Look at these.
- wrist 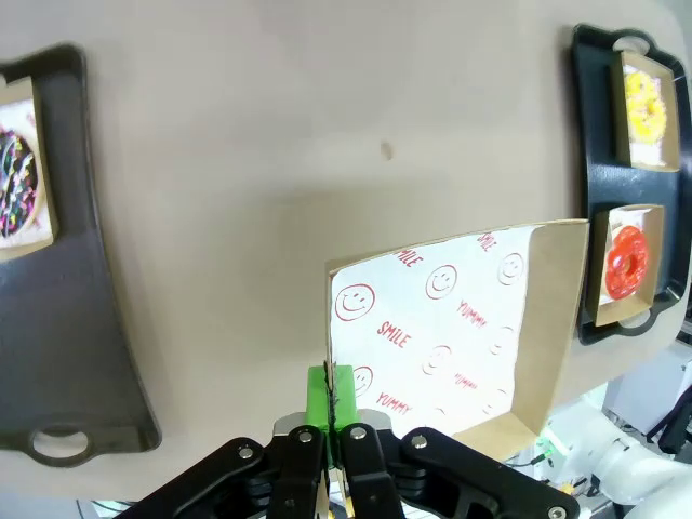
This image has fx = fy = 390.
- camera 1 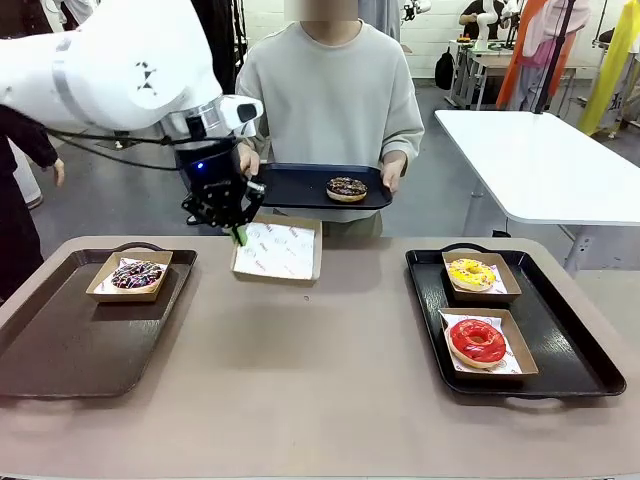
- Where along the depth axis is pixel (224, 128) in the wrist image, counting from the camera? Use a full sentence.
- The image puts pixel (224, 128) in the wrist image at a depth of 31.0 cm.
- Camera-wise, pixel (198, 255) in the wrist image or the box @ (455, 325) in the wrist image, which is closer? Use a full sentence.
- Between the box @ (455, 325) in the wrist image and pixel (198, 255) in the wrist image, the nearer to the camera turns out to be the box @ (455, 325) in the wrist image.
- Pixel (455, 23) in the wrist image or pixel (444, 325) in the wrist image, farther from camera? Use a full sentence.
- As for pixel (455, 23) in the wrist image and pixel (444, 325) in the wrist image, the farther away is pixel (455, 23) in the wrist image.
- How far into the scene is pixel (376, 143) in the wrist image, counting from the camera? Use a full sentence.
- Seen from the camera, pixel (376, 143) in the wrist image lies at a depth of 34.3 cm.
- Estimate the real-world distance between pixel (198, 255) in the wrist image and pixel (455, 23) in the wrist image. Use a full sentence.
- The vector from pixel (198, 255) in the wrist image to pixel (455, 23) in the wrist image has a length of 33.7 cm.
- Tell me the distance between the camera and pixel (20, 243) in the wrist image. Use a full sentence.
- The range from the camera to pixel (20, 243) in the wrist image is 26.1 cm.
